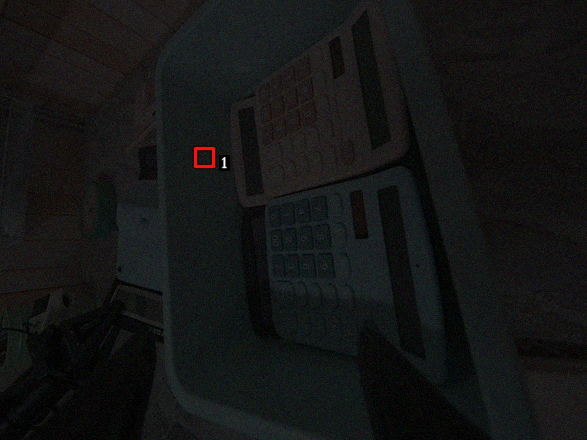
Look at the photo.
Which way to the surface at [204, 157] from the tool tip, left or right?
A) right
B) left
B

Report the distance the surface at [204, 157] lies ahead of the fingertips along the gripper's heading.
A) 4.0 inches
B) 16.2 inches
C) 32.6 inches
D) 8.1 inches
D

